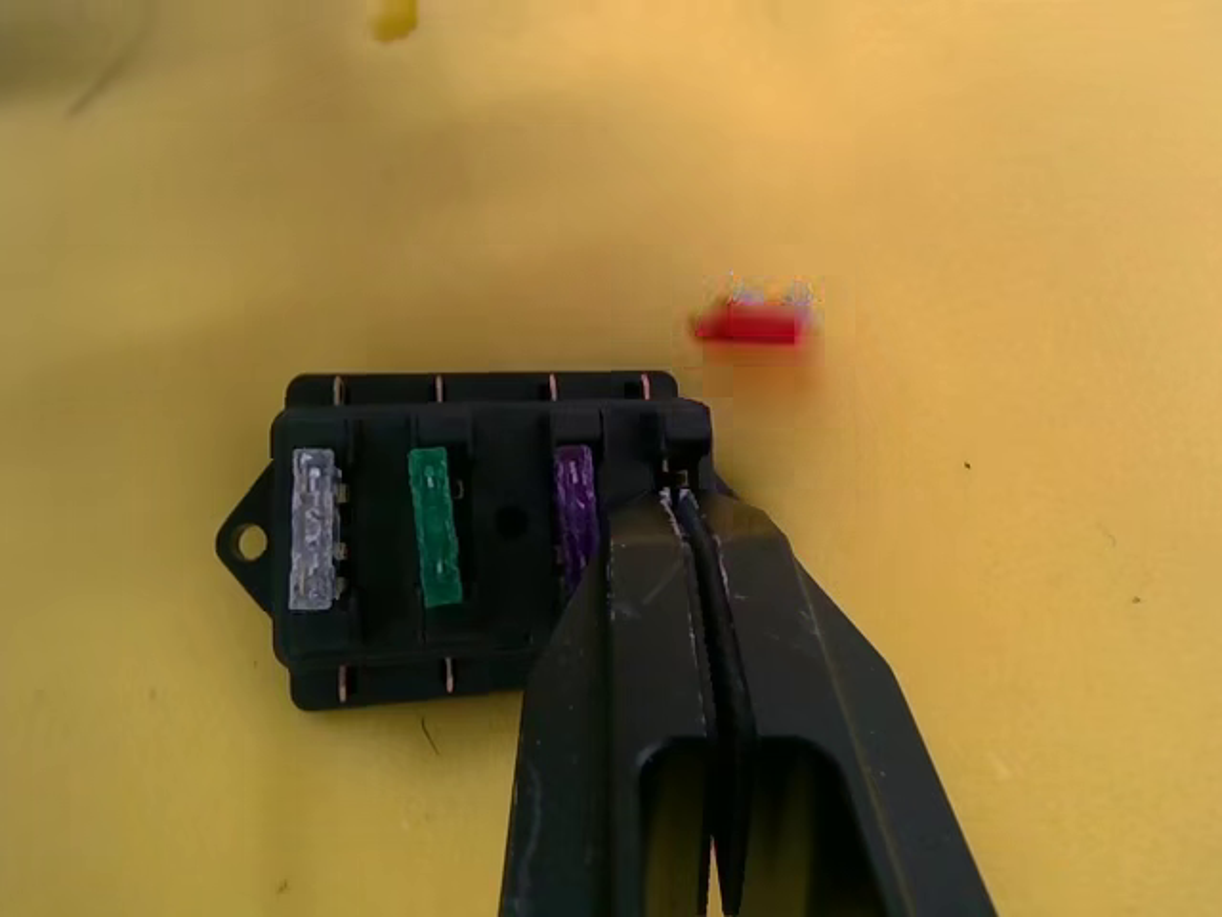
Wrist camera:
Operator: If I'm looking through this camera, how far away is the purple fuse near [573, 511] in inches?
Robot: roughly 4.5 in
Operator: For this image, determine the depth of the black fuse box. Use inches.
Robot: roughly 4.5 in
Operator: Longest side of the grey fuse near [316, 530] — how long in inches?
Robot: roughly 1.0 in
Operator: Say the depth of the grey fuse near [316, 530]. Use inches.
Robot: roughly 4.4 in
Operator: How far from the camera would you say the red fuse near [749, 327] is in inches?
Robot: roughly 5.3 in
